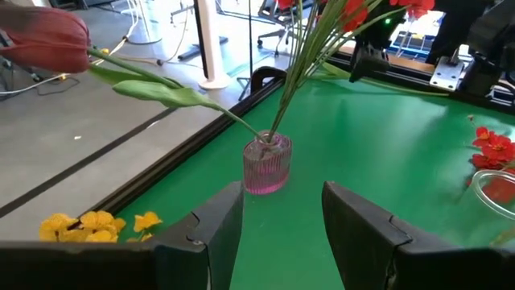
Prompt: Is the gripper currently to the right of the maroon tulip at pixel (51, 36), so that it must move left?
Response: yes

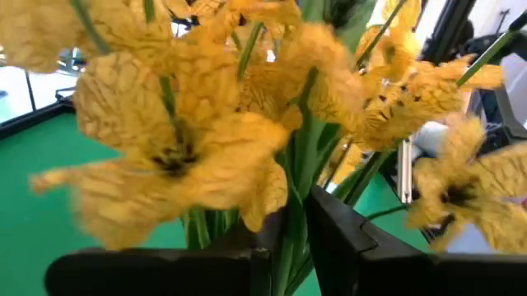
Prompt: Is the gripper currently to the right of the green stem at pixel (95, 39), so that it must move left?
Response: yes

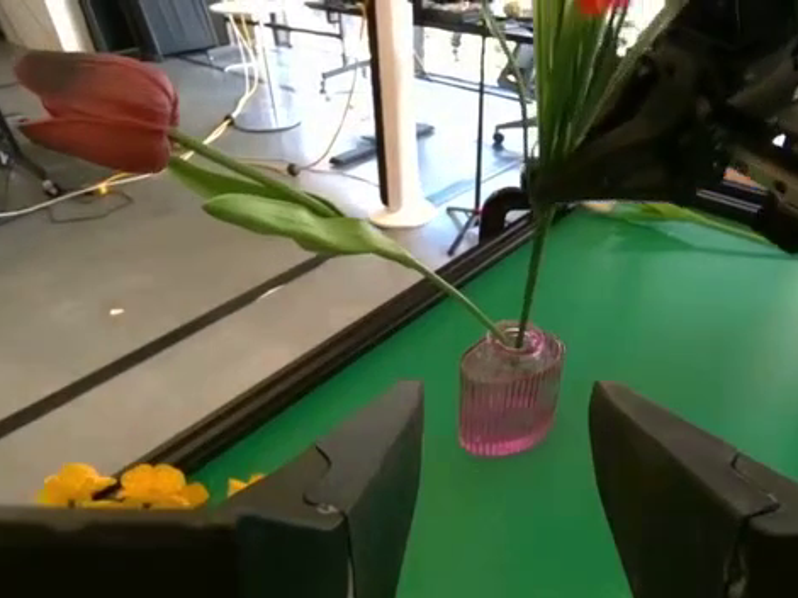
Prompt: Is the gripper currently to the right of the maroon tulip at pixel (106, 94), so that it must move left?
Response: yes

